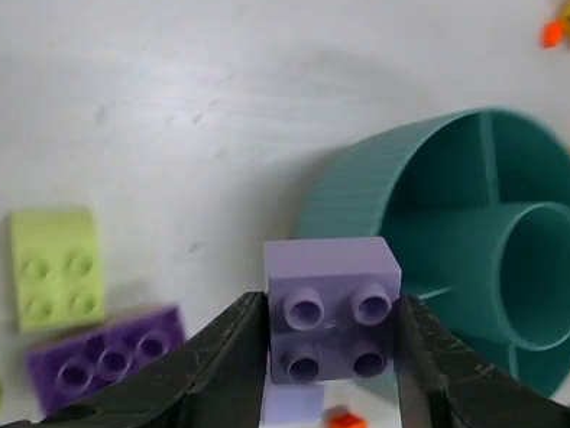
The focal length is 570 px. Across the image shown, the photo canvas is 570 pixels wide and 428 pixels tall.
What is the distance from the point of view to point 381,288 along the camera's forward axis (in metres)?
0.134

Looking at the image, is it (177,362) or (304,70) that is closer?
(177,362)

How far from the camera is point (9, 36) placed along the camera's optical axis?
25.1cm

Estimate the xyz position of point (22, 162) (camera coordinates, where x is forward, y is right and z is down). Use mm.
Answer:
(253, -110, -21)

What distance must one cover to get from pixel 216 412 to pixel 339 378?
0.058 m

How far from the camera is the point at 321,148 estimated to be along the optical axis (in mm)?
315

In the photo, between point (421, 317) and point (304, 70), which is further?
point (304, 70)

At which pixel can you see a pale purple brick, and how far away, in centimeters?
[332, 276], 13.4 centimeters

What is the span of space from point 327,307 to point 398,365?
2.2 cm

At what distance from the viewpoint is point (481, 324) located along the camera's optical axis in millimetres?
227

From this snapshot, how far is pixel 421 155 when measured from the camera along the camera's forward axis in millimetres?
285

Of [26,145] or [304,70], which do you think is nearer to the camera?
[26,145]

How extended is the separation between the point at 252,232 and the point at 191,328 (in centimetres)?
5.7

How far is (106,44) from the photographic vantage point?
0.878 ft

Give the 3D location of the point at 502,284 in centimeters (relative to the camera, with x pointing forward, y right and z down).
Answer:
(27.9, 11.2, 3.6)

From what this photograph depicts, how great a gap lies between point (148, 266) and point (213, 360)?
18.4 centimetres

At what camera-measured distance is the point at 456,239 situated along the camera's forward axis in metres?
0.242

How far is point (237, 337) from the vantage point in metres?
0.110
